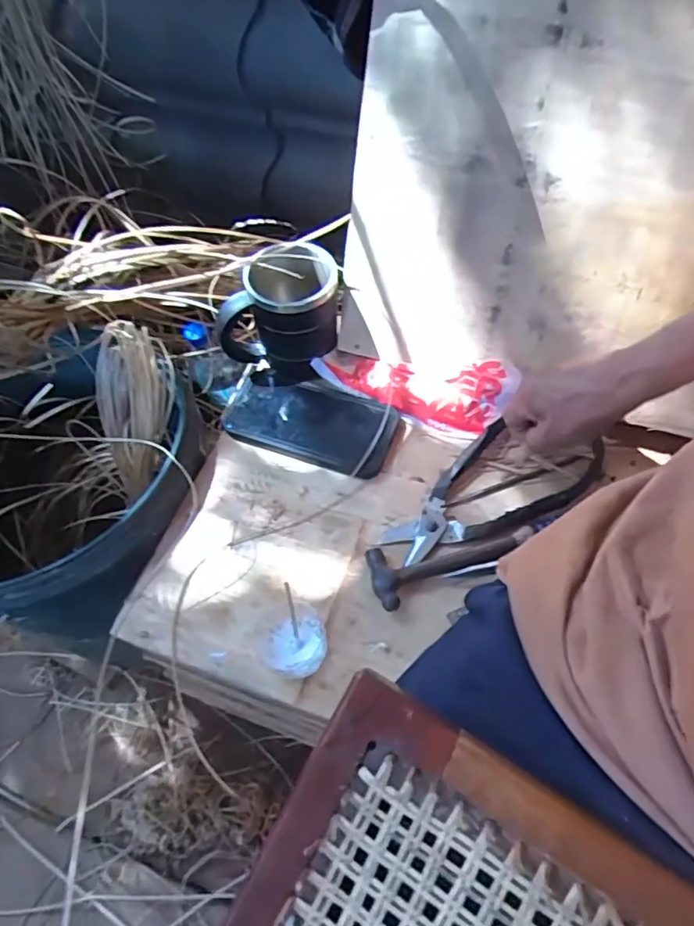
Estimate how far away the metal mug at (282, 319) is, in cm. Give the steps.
Edge pixels: (287, 242), (287, 382)
Actual size across the line of sight ~ 13.5 cm
Size in pixels = 382 - 242 = 140 px
Focal length ~ 550 px
Distance = focal length * actual size / size in pixels = 550 * 13.5 / 140 = 53.0 cm
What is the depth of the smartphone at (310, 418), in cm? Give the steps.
Edge pixels: (233, 397), (391, 448)
Actual size across the line of sight ~ 16.3 cm
Size in pixels = sqrt((391 - 233)**2 + (448 - 397)**2) = 166 px
Distance = focal length * actual size / size in pixels = 550 * 16.3 / 166 = 54.0 cm
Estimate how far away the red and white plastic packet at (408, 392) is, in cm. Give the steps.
Edge pixels: (312, 367), (520, 376)
Actual size across the line of sight ~ 20.2 cm
Size in pixels = sqrt((520 - 312)**2 + (376 - 367)**2) = 208 px
Distance = focal length * actual size / size in pixels = 550 * 20.2 / 208 = 53.4 cm
